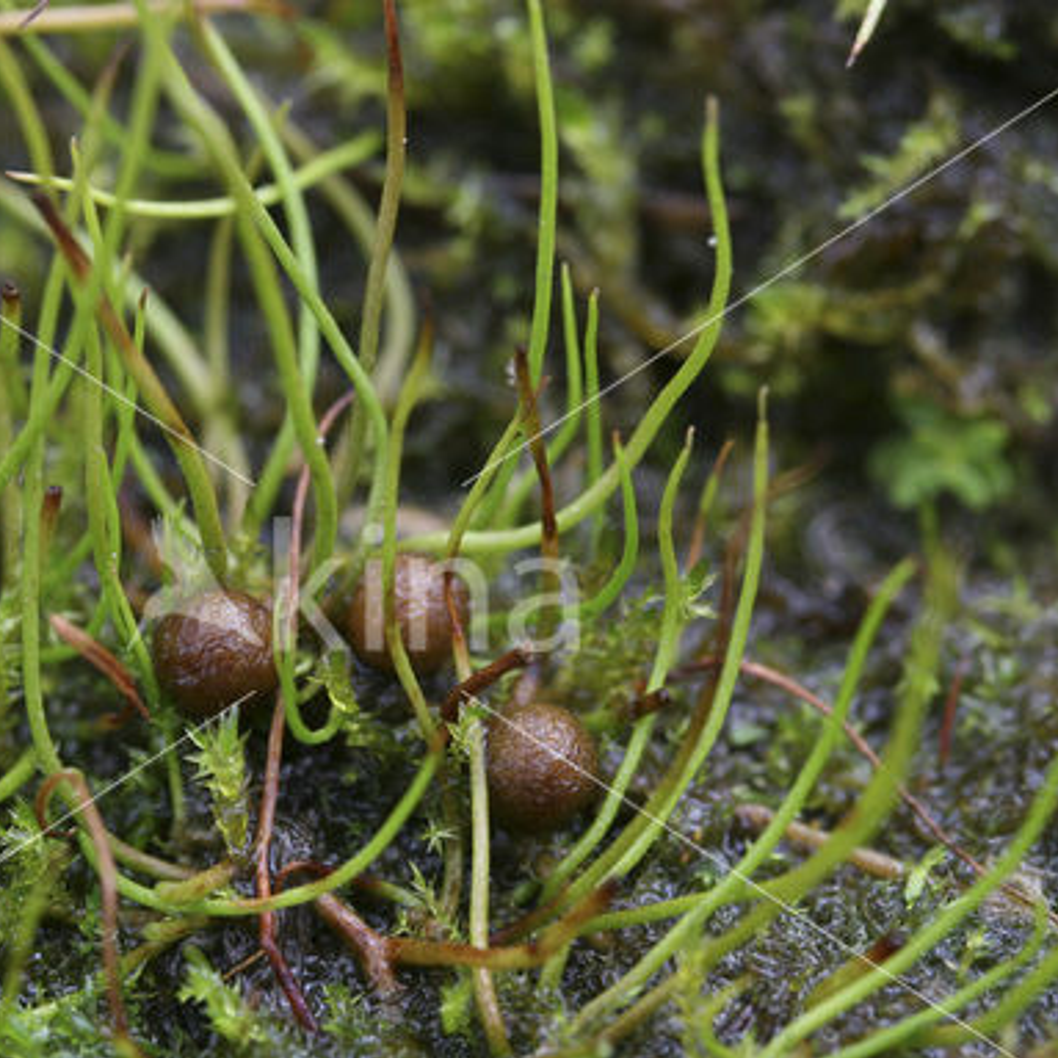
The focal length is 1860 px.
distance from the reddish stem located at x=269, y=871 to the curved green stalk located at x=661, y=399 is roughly 14 millimeters
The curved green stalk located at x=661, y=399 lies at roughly 41 millimeters from the camera.
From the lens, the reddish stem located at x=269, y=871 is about 43 millimeters away.
